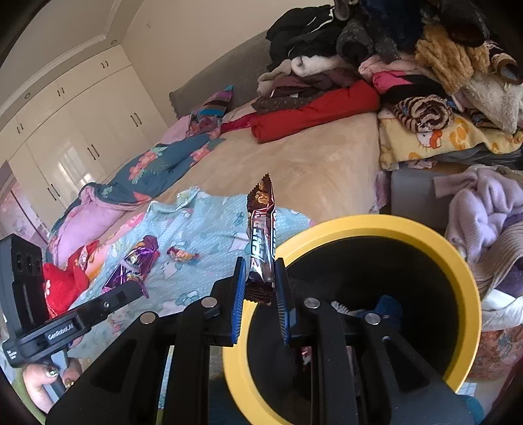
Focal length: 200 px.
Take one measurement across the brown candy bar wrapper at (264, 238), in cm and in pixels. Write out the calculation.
Real size ≈ 1.5 cm
Edges: (250, 238), (274, 238)
Apparent size = 274 − 250 = 24 px
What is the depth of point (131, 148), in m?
2.372
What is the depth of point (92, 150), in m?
1.927
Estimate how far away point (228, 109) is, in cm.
153.2
